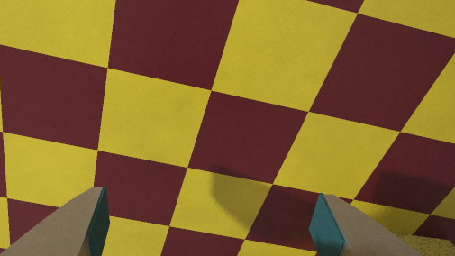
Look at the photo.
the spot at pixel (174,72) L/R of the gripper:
left
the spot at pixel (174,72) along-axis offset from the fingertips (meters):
0.038
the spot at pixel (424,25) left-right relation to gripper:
right
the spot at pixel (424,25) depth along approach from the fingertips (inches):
1.4
